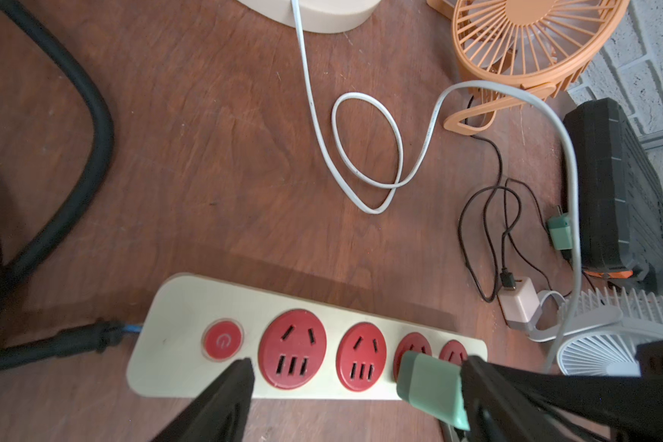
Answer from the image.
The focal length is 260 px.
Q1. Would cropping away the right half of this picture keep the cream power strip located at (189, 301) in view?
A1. Yes

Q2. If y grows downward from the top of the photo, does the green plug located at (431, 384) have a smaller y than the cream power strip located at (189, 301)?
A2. No

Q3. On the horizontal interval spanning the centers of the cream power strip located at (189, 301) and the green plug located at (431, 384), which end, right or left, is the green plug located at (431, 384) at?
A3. Right

